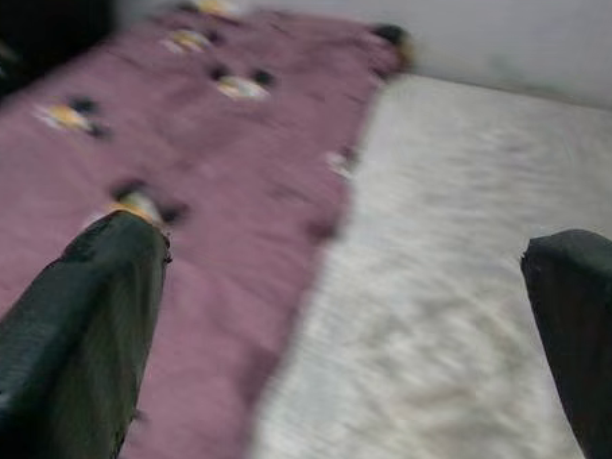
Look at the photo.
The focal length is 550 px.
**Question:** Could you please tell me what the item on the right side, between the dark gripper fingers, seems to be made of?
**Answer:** It seems to be made of a soft, pale fabric.

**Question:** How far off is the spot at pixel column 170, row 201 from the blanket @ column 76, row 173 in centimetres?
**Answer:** 16.5 centimetres

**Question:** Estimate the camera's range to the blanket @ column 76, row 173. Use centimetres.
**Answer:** 79.2 centimetres

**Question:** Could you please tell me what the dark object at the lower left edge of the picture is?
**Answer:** It appears to be one of the gripper's fingers.

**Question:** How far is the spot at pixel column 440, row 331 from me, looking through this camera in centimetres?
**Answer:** 60.8 centimetres

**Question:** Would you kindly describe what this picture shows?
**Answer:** A blurry view past two dark gripper fingers shows a mauve cloth with black, white and yellow cartoon-like figures lying beside a whitish, textured surface, with a pale wall behind.

